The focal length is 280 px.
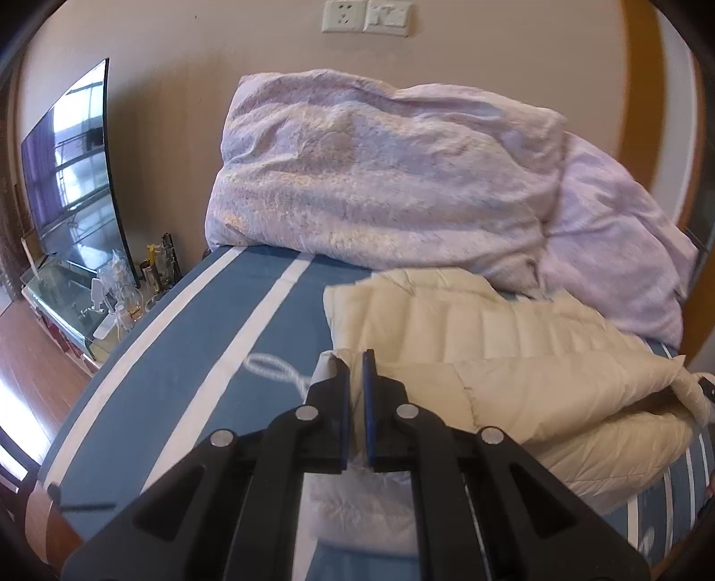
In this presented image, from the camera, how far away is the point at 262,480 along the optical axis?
0.168ft

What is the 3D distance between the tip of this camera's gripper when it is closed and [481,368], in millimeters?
77

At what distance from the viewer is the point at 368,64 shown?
0.399 m

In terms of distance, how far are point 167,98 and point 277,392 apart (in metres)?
0.777

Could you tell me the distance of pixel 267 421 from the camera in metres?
0.228

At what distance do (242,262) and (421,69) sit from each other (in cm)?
49.2

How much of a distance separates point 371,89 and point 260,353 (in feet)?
1.384

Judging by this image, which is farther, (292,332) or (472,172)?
(472,172)

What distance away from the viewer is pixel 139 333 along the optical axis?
0.280 meters

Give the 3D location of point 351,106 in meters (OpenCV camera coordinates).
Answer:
(-0.008, -0.300, 0.372)

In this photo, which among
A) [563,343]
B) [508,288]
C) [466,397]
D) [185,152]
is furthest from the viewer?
[185,152]

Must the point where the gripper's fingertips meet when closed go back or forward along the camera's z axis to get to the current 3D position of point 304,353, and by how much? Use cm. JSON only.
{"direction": "forward", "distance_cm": 17.0}

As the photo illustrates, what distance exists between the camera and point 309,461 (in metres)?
0.065

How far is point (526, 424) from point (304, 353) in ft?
0.775

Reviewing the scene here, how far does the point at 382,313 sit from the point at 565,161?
1.534ft

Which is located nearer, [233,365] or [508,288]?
[233,365]

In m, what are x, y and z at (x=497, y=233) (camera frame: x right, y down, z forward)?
(0.237, -0.097, 0.411)

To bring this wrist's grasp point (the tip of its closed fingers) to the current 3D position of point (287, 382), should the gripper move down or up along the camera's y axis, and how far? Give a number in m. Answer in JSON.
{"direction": "down", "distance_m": 0.059}

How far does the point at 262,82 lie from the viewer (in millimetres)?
378

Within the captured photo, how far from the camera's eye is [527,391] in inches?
5.39

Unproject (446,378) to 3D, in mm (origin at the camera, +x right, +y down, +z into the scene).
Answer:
(48, 46, 135)

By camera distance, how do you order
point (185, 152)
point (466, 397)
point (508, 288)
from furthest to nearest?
point (185, 152)
point (508, 288)
point (466, 397)

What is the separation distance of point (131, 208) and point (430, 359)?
3.301 ft

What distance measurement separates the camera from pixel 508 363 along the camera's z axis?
15.3cm

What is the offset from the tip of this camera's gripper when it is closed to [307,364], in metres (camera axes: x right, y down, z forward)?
(-0.053, 0.044, 0.160)

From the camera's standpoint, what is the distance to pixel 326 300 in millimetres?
316

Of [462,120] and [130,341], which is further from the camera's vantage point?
[462,120]
